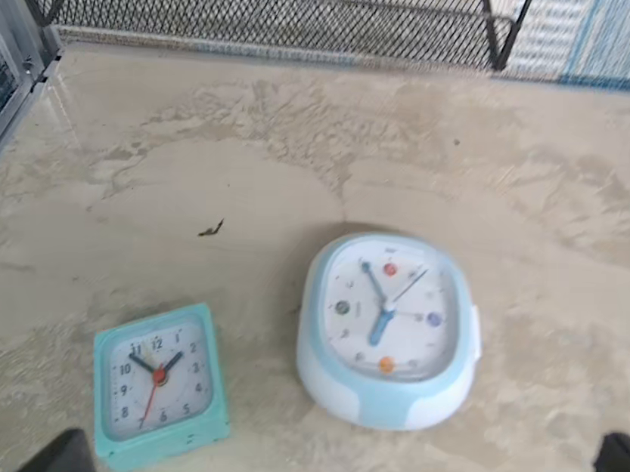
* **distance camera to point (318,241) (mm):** 341
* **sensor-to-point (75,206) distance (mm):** 356
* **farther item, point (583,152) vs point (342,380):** point (583,152)
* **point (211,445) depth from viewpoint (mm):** 273
